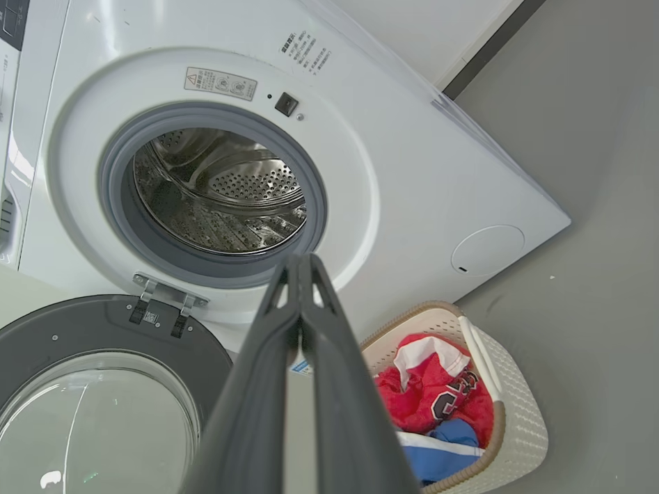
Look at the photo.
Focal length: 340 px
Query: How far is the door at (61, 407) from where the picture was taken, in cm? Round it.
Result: It's roughly 46cm from the lens.
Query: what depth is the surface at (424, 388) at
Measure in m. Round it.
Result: It's roughly 0.58m from the lens.
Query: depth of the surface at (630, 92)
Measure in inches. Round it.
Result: Around 24in.
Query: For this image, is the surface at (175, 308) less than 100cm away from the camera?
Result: yep
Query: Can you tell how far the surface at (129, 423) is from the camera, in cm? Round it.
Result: Roughly 51cm.
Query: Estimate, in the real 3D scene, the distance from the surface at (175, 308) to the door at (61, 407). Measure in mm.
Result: Somewhere around 220mm.
